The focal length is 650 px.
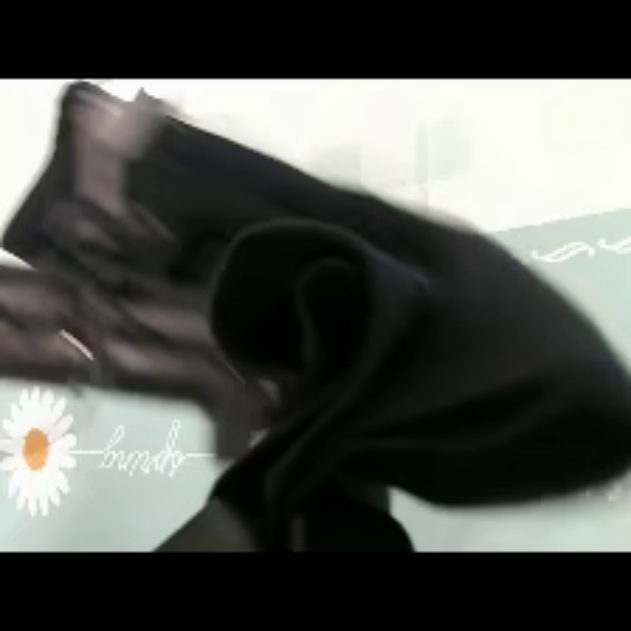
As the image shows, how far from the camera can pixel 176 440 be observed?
520mm

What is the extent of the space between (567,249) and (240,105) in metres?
0.268

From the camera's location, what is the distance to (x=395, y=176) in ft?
1.370

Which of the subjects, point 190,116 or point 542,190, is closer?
point 542,190

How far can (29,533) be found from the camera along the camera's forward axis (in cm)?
61.8

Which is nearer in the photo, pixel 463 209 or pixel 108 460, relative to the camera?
pixel 463 209

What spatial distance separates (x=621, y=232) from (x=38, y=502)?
52.9 cm

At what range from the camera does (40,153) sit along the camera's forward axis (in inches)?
25.30

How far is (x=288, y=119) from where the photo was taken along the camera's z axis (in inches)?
18.41

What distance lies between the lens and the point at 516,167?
1.224ft

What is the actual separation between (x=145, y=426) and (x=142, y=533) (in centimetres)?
8.9

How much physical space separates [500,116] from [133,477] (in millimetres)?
388

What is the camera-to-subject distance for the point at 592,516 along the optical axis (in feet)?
1.111

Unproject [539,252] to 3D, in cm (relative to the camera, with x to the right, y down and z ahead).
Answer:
(14.9, -5.5, 36.3)

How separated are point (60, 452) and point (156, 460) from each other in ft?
0.394

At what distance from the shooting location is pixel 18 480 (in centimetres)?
63.0

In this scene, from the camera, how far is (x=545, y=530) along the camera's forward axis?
0.352m

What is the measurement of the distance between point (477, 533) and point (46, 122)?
1.795 feet

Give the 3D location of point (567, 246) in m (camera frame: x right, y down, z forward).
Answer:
(0.161, -0.057, 0.355)

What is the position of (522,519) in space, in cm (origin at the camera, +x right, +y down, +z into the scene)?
(13.8, 9.4, 36.0)

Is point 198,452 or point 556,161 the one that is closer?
point 556,161
